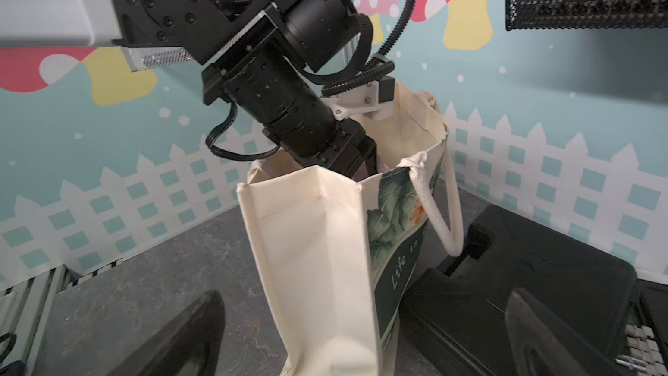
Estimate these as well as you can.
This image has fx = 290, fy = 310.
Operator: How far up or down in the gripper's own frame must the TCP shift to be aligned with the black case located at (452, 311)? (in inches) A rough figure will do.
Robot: 8 in down.
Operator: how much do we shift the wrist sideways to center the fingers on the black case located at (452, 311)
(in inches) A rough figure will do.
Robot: 4 in right.
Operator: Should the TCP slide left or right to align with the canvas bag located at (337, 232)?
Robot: Left.
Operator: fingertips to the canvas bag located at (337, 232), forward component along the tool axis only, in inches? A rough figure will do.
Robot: Around 5 in.
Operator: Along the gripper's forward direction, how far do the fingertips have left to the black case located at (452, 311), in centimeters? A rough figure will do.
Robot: Around 15 cm.
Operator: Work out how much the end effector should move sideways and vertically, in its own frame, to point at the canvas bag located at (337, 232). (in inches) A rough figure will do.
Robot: 1 in left / 3 in down.
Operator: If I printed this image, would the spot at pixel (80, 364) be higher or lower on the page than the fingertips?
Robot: Lower.
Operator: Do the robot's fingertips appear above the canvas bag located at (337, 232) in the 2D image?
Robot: No.
